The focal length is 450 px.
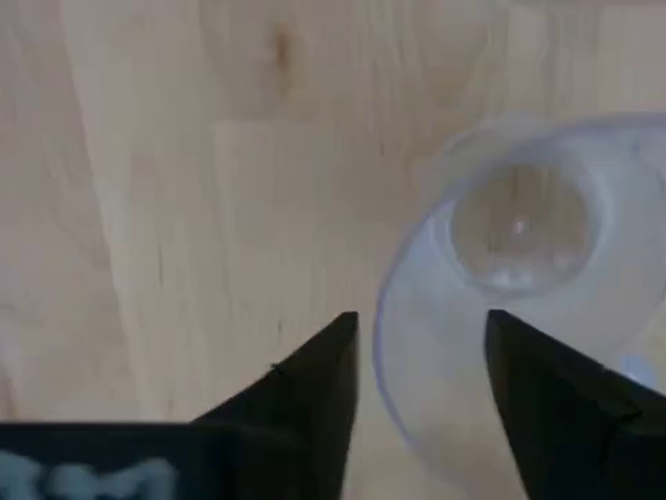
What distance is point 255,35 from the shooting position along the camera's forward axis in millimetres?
141

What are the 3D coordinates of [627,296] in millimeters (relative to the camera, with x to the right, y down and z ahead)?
(99, 16, 141)

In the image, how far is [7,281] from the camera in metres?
0.19

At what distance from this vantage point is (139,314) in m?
0.18

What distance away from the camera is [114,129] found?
0.16 m

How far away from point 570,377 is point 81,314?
0.19 meters

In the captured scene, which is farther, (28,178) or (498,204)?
(28,178)

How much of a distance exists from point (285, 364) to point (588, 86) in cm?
11.7

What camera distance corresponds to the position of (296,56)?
5.51 inches

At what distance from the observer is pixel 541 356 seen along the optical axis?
0.245ft

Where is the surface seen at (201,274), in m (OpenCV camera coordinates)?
(-0.048, 0.009, 0.173)

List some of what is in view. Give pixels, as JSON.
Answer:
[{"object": "small clear cup", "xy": [541, 264]}]

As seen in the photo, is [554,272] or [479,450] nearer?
[554,272]

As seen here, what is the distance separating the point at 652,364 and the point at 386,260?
0.333 feet

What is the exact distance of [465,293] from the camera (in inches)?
6.10

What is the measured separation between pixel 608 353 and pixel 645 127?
78mm

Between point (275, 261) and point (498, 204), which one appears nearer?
point (498, 204)

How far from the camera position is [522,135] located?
5.22 inches
